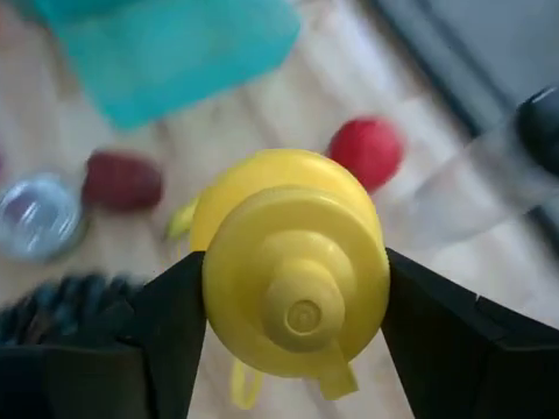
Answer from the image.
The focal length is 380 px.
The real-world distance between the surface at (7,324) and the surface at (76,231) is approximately 96 millimeters.
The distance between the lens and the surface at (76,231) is 352 millimeters.
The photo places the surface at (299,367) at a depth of 94 millimeters.
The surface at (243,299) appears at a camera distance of 90 millimeters.
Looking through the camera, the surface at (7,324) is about 307 millimeters away.
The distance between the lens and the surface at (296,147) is 453 millimeters.
